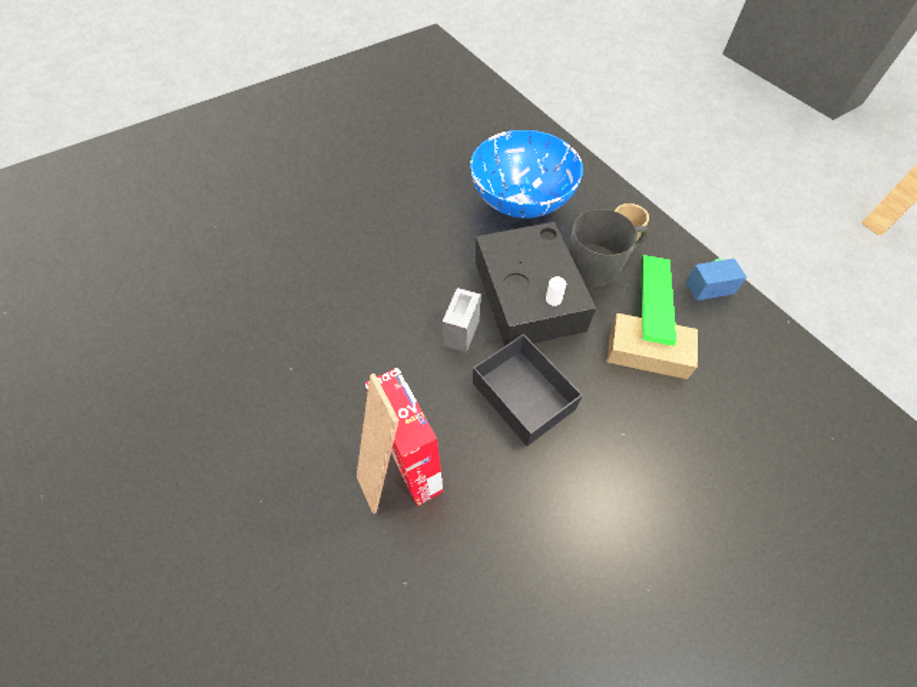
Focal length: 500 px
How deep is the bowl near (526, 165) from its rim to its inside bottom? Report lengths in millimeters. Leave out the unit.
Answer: 75
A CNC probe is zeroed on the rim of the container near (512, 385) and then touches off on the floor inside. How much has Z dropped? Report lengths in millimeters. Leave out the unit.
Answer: 45
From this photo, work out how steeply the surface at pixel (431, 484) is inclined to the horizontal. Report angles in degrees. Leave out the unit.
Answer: 90
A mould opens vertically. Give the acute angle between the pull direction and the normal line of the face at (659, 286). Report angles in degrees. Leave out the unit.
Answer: 14
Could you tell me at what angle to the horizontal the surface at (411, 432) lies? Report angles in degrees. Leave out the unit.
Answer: 0
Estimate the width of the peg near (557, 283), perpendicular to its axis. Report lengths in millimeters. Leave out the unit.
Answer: 23
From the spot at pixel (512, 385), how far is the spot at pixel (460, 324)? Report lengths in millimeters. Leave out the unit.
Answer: 116
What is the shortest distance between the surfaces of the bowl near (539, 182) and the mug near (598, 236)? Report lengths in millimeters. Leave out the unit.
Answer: 44
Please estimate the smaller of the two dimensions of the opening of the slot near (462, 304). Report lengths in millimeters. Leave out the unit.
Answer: 18
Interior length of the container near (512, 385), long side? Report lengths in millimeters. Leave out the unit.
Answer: 115
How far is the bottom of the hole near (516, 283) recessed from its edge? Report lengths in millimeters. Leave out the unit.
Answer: 4
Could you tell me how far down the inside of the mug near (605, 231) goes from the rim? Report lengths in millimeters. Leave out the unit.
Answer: 75
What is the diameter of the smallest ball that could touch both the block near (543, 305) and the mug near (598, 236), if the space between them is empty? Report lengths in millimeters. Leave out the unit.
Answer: 11
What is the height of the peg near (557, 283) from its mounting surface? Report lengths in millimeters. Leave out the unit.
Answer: 35
